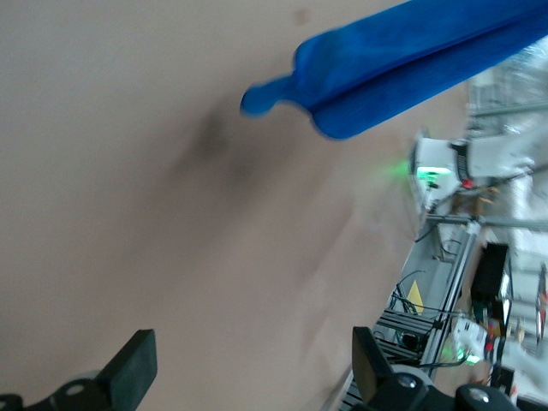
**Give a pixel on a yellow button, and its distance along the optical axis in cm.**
I can't see the yellow button here.

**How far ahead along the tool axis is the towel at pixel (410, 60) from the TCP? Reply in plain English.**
13.9 centimeters more.

